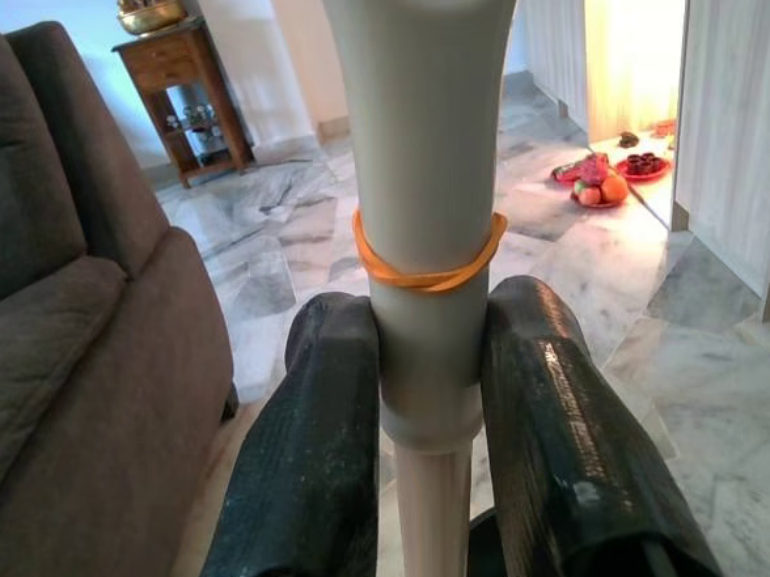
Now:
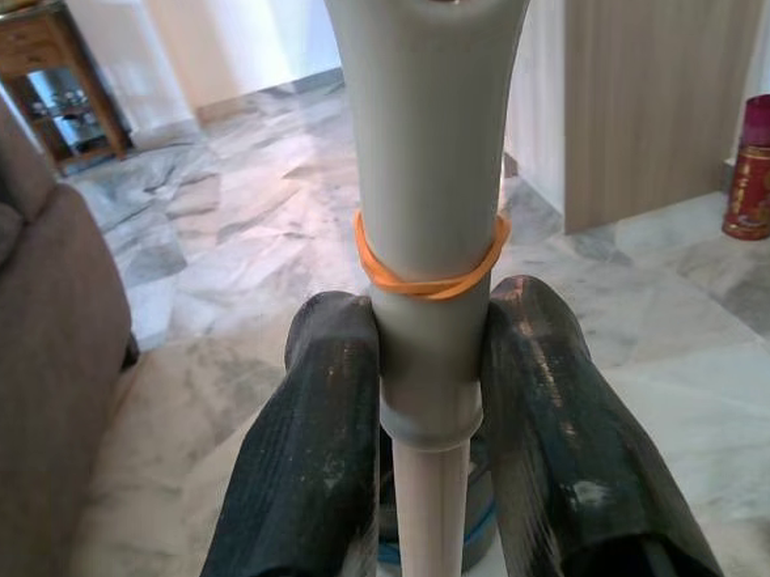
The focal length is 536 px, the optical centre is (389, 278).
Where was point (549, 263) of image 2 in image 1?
[740, 361]
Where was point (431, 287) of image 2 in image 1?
moved
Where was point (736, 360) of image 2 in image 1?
out of view
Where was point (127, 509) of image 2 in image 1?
out of view
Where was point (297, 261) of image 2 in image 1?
hidden
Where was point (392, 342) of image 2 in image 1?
on the gripper
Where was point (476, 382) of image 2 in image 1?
on the gripper
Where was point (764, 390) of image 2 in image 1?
out of view
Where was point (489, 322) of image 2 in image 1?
on the gripper
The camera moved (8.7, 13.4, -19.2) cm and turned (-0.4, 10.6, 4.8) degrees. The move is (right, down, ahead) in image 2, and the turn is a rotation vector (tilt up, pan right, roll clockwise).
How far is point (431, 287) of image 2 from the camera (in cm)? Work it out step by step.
In image 1: it moved, so can't triangulate
Estimated depth ≈ 8.0 cm
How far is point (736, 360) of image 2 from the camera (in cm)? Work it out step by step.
In image 1: out of view, so can't triangulate
Estimated depth ≈ 96.1 cm
